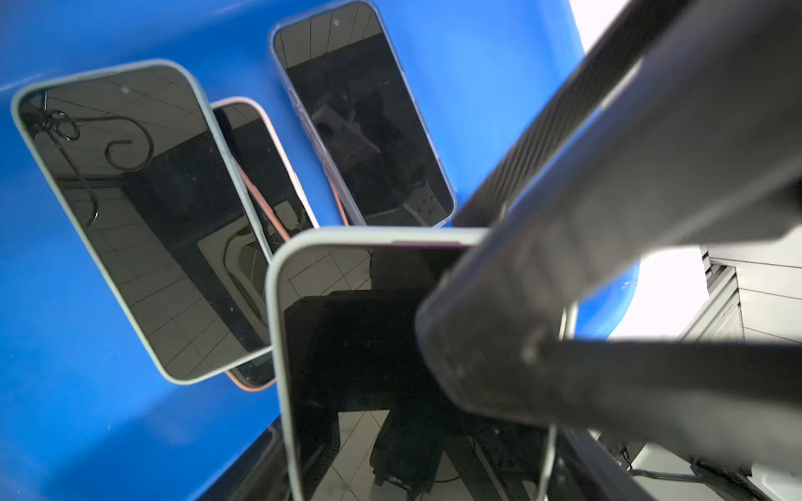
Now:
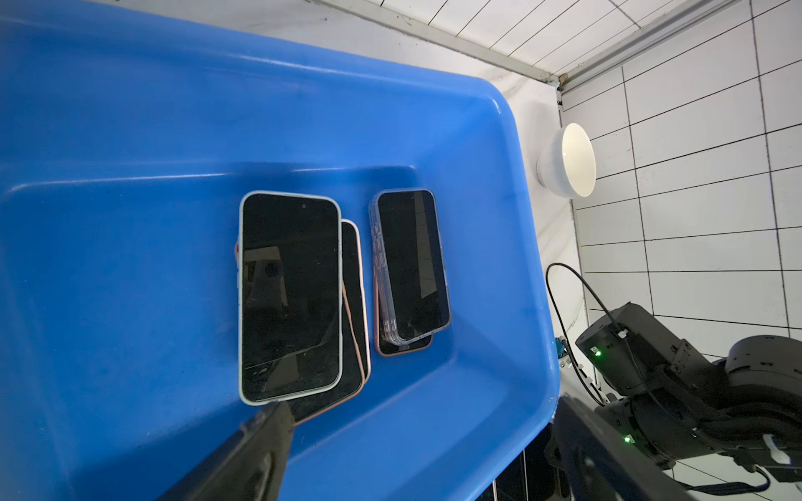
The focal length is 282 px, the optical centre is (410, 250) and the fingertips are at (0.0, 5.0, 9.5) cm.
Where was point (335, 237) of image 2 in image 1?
[206, 130]
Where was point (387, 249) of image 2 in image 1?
[319, 127]
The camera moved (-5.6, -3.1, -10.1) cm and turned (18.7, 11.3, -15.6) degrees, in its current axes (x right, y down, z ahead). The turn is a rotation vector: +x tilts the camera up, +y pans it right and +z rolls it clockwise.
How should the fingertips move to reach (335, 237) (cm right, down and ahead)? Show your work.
Match in image 1: (206, 130)
Lens distortion: small
With the camera's turn undone = (206, 130) rotated by (-18.7, -11.3, 15.6) degrees = (171, 159)
Parallax in x = 171 - 335 = -164 px
Pixels from centre = 171 - 410 = -239 px
Depth = (focal length * move right - pixels from centre * move ahead) / parallax = (282 * (-5.6) - (-239) * (-10.1)) / (-164) = (-1579.2 - 2413.9) / (-164) = -3993.1 / (-164) = 24.3 cm
Right of the camera = (x - centre x) * depth / focal length = (335 - 410) * 24.3 / 282 = -6.5 cm
Down from the camera = (y - centre y) * depth / focal length = (237 - 250) * 24.3 / 282 = -1.1 cm
Offset = (right, down, depth) - fingertips = (-6.5, -1.1, 24.3) - (0.0, 5.0, 9.5) = (-6.5, -6.1, 14.8) cm
Would the fingertips close on that exact spot? no
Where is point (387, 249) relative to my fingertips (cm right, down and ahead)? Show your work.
Match in image 1: (319, 127)
Lens distortion: small
With the camera's turn undone = (319, 127) rotated by (-18.7, -11.3, 15.6) degrees = (290, 194)
Parallax in x = 290 - 387 = -97 px
Pixels from centre = 290 - 410 = -120 px
Depth = (focal length * move right - pixels from centre * move ahead) / parallax = (282 * (-5.6) - (-120) * (-10.1)) / (-97) = (-1579.2 - 1212) / (-97) = -2791.2 / (-97) = 28.8 cm
Right of the camera = (x - centre x) * depth / focal length = (387 - 410) * 28.8 / 282 = -2.3 cm
Down from the camera = (y - centre y) * depth / focal length = (249 - 250) * 28.8 / 282 = -0.1 cm
Offset = (right, down, depth) - fingertips = (-2.3, -0.1, 28.8) - (0.0, 5.0, 9.5) = (-2.3, -5.1, 19.3) cm
Would the fingertips close on that exact spot? no
